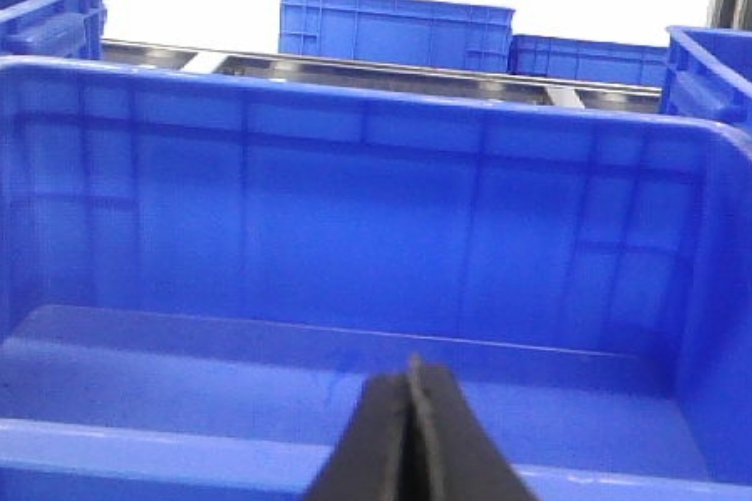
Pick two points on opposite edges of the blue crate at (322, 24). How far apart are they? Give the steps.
Real span ≈ 42.3 cm
Edge pixels: (280, 19), (509, 41)
Span in the image = √((509 - 280)² + (41 - 19)²) = 230 px
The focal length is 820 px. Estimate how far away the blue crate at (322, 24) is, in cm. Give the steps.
Depth = focal length · real span / span in the image = 820 · 42.3 / 230 = 150.8 cm
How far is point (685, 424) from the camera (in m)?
0.47
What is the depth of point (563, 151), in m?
0.48
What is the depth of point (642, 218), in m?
0.50
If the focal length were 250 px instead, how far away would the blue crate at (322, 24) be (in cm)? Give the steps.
Depth = focal length · real span / span in the image = 250 · 42.3 / 230 = 46.0 cm
